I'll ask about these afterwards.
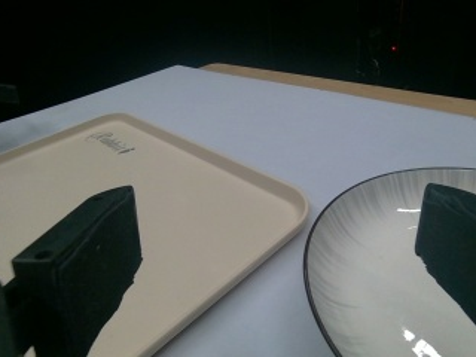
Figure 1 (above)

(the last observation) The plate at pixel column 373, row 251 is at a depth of 20.0 cm.
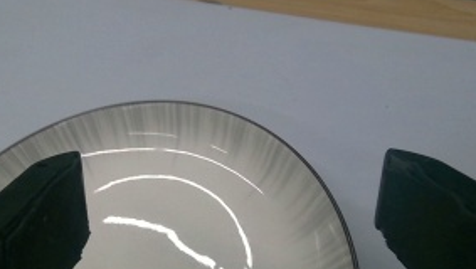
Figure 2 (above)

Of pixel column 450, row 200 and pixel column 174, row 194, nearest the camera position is pixel column 450, row 200.
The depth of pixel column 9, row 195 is 6.8 cm.
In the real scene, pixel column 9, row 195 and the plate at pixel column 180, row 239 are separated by 11.1 cm, point to point.
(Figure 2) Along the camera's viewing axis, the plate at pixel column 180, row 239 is 17.1 cm out.
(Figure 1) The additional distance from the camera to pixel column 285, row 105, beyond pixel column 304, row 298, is 25.2 cm.
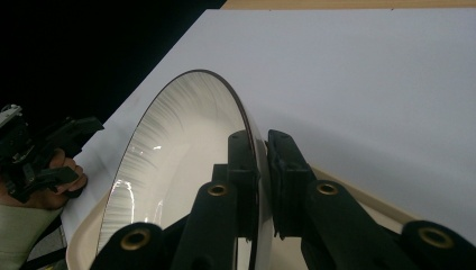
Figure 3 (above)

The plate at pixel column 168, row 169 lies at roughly 18.3 cm from the camera.
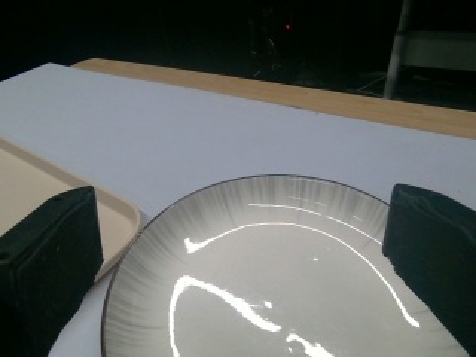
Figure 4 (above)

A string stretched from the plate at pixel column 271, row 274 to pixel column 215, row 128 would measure 20.2 cm.
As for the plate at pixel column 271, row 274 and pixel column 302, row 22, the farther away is pixel column 302, row 22.
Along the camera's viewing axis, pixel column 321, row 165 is 29.6 cm out.
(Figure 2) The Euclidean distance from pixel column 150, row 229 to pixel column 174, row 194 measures 2.2 cm.
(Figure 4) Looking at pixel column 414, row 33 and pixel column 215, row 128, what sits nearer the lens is pixel column 215, row 128.
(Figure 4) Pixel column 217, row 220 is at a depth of 23.5 cm.
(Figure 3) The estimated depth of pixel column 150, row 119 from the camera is 19.1 cm.
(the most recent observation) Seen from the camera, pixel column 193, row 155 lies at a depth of 33.0 cm.
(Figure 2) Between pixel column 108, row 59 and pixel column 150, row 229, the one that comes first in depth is pixel column 150, row 229.
